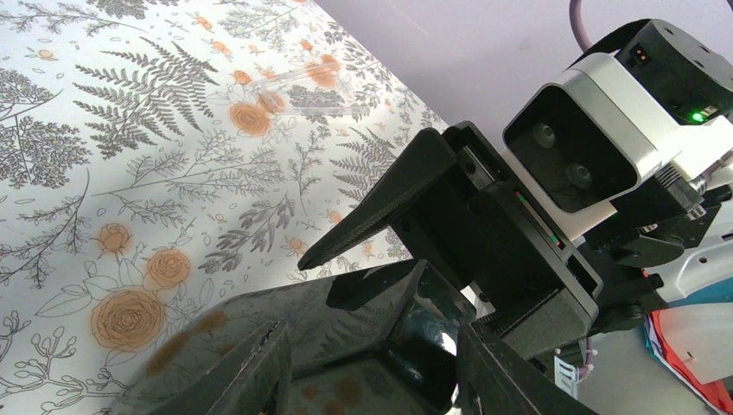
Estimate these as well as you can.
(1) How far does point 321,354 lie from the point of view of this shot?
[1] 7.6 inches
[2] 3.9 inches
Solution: 2
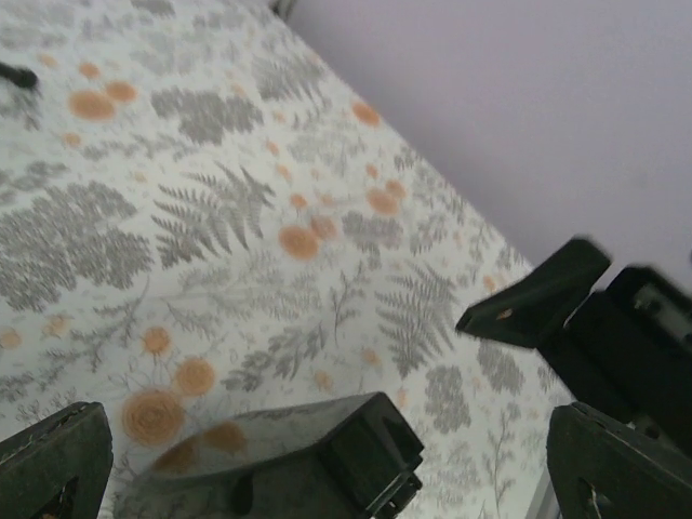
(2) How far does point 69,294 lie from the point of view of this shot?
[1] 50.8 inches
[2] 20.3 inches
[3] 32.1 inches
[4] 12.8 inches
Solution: 4
